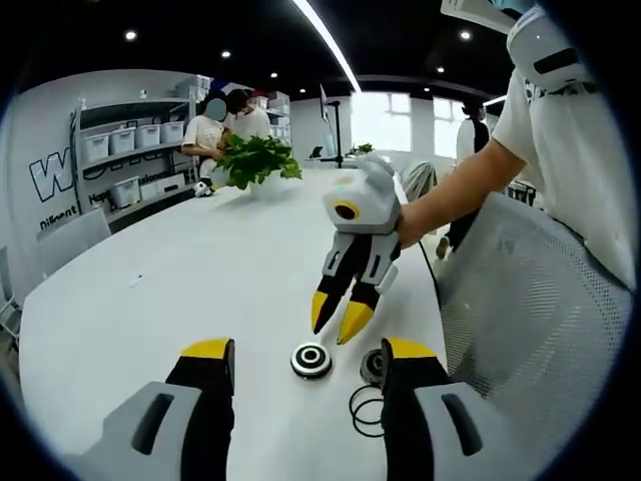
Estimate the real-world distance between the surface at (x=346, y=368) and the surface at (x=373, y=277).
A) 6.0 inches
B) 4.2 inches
B
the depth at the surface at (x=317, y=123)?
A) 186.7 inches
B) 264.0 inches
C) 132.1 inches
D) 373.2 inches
A
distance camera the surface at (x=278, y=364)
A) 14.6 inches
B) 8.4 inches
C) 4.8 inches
B
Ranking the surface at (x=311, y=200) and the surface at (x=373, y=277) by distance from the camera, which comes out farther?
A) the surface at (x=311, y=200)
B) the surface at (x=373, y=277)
A
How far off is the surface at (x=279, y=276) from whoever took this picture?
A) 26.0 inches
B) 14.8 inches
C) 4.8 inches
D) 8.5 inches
B
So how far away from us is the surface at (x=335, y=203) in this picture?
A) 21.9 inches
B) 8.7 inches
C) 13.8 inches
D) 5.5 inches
B
